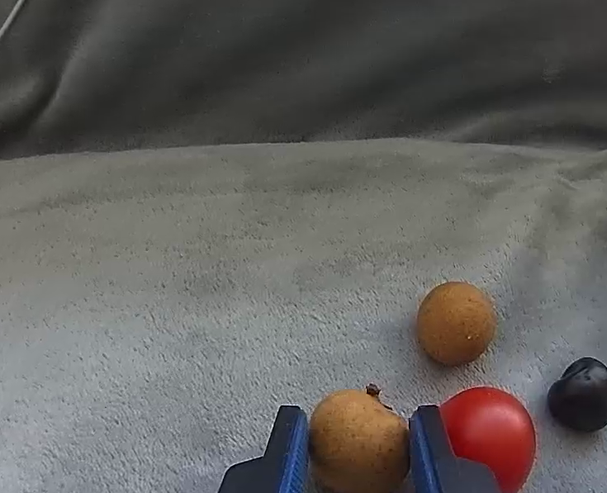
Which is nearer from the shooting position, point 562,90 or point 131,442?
point 131,442

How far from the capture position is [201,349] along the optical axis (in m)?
0.151

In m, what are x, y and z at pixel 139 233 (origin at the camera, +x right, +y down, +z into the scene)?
(-0.060, -0.006, 0.180)

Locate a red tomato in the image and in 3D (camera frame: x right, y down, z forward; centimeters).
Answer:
(490, 431), at (4.6, 4.6, 11.5)

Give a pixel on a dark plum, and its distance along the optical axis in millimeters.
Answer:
(581, 393), 134 millimeters

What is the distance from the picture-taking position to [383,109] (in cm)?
25.9

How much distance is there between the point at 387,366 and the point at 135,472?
0.270 ft

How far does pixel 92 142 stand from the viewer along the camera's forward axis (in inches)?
9.44

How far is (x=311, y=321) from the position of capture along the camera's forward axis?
162mm

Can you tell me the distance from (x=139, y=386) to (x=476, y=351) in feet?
0.338

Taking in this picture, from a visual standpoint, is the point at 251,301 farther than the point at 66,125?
No

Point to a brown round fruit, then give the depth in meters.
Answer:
[358,451], 0.113 meters

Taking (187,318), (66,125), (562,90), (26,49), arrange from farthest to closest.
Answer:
(562,90) > (66,125) > (26,49) > (187,318)

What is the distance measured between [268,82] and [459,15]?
10.0cm

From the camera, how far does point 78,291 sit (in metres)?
0.161

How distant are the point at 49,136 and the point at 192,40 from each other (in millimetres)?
87

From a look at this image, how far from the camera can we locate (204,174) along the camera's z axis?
204mm

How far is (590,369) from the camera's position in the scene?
138mm

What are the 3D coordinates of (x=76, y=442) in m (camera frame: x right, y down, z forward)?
(-0.066, 0.053, 0.126)

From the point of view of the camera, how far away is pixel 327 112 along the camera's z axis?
0.256 meters
